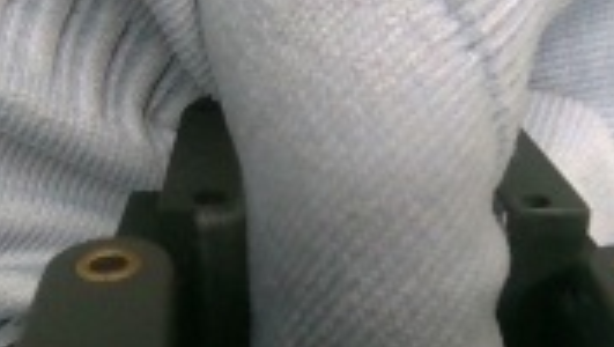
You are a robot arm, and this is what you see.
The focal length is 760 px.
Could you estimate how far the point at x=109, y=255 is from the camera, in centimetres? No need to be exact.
8 cm

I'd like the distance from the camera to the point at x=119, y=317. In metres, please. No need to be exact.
0.07 m

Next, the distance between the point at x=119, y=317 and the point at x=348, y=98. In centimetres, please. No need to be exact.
3 cm

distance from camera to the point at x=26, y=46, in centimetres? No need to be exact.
10 cm

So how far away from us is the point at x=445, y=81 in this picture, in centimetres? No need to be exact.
8 cm

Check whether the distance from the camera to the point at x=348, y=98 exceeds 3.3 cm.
yes

